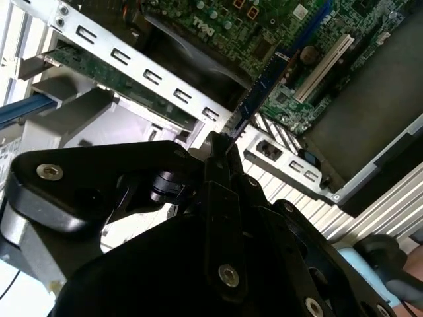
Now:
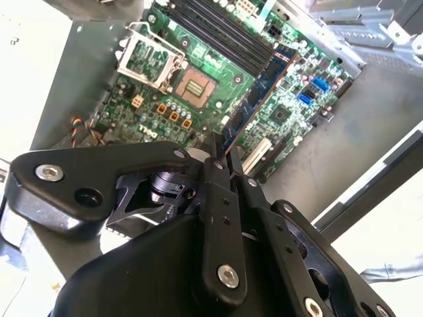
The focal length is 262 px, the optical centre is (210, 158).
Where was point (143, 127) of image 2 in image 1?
[198, 21]
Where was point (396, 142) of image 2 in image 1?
out of view
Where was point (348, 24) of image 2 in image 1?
out of view
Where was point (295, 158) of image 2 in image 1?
[380, 59]
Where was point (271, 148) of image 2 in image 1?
[352, 46]
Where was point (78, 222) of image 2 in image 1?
on the gripper
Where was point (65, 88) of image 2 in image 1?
out of view
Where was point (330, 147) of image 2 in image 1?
out of view
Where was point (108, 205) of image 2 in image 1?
on the gripper
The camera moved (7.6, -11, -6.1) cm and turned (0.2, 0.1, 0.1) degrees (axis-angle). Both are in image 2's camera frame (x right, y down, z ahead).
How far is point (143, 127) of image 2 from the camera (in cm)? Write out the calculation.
Same point in image 1: (198, 21)
Lens distortion: small
With the camera's turn undone = (198, 21) rotated by (-0.2, -0.1, -0.1) degrees = (197, 22)
Shift in y = 22 - 127 = -105 px
Pixels from centre = 22 - 158 = -136 px
Depth = (focal length × move down - pixels from centre × move ahead) / shift = (262 × (-11) - (-136) × (-6.1)) / (-105) = (-2882 - 829.6) / (-105) = -3711.6 / (-105) = 35.3 cm
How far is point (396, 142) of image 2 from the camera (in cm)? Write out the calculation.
Same point in image 1: out of view, so can't triangulate
Depth by eye ≈ 22.5 cm
